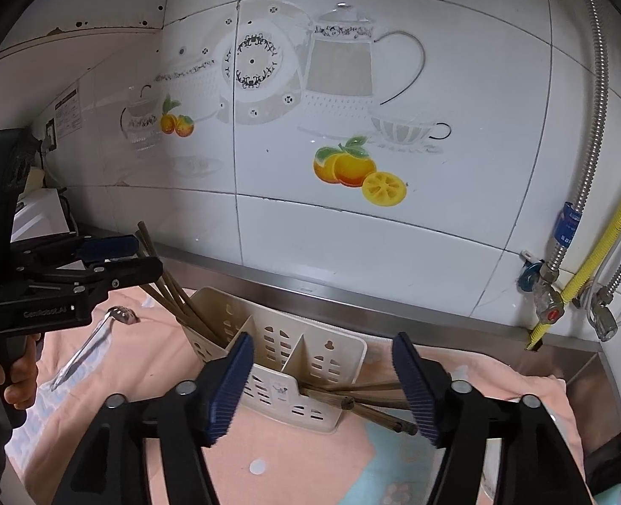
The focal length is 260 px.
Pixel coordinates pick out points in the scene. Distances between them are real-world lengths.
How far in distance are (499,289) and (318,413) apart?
0.262 meters

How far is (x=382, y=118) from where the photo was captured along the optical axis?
21.9 centimetres

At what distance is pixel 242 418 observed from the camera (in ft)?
0.926

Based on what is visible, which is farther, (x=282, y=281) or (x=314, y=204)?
(x=282, y=281)

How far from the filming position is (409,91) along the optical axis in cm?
19.6

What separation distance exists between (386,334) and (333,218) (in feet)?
0.542

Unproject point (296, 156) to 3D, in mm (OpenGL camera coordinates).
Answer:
(-15, 102, -266)

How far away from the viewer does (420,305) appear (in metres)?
0.313

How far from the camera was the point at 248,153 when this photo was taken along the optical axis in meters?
0.279

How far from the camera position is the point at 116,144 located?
0.326 meters

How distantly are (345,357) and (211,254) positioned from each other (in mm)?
252

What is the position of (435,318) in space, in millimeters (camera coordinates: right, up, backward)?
(159, -83, -298)

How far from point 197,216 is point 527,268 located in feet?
1.452

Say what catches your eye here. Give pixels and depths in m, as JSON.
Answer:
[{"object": "metal spoon", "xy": [124, 314], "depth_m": 0.370}]

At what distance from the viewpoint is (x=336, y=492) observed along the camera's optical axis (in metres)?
0.203

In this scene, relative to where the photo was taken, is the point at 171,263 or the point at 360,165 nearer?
the point at 360,165

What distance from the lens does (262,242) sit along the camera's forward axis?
34.0cm
